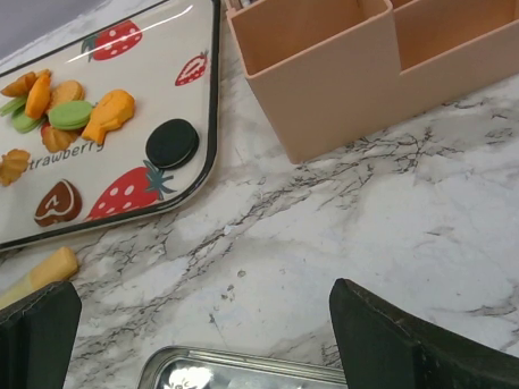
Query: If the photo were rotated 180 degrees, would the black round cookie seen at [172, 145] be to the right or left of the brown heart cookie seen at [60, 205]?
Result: left
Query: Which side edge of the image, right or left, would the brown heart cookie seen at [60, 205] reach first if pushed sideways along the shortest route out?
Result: left
